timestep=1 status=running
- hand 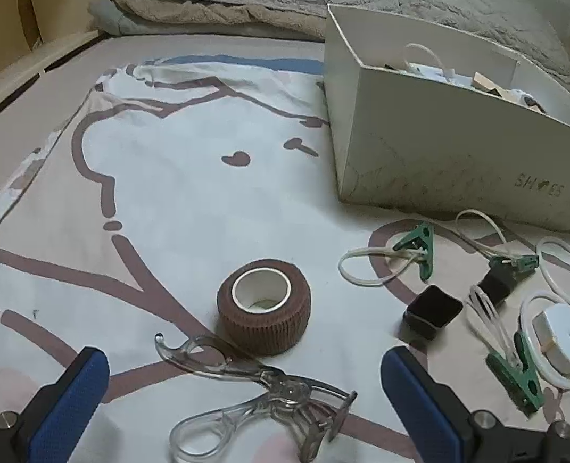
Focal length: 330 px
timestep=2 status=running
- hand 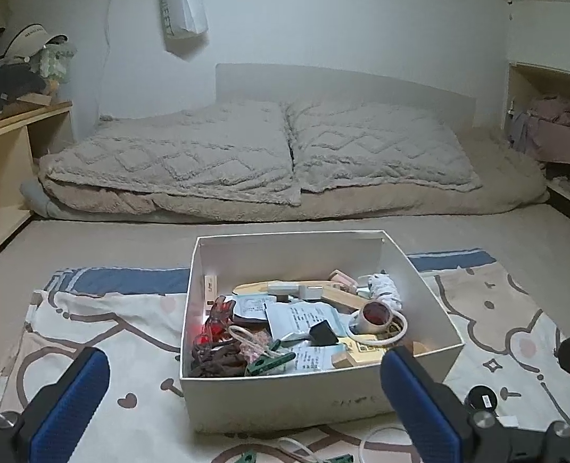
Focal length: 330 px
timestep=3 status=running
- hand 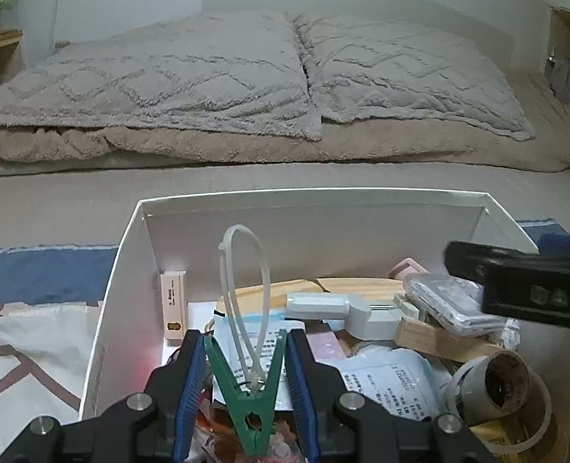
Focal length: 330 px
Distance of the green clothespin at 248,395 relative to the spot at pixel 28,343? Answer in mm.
225mm

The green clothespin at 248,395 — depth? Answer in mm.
110mm

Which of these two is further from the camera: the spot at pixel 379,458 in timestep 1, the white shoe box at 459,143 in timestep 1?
the white shoe box at 459,143 in timestep 1

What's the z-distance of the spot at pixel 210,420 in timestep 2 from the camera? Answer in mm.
294mm

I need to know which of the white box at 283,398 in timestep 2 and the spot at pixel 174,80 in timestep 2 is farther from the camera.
the spot at pixel 174,80 in timestep 2

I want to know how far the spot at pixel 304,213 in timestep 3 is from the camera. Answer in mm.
246mm

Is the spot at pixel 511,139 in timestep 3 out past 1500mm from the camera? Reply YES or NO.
NO

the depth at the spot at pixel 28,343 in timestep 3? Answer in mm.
202mm

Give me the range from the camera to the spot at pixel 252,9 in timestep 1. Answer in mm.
615mm

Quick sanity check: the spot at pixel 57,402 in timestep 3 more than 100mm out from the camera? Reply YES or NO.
YES

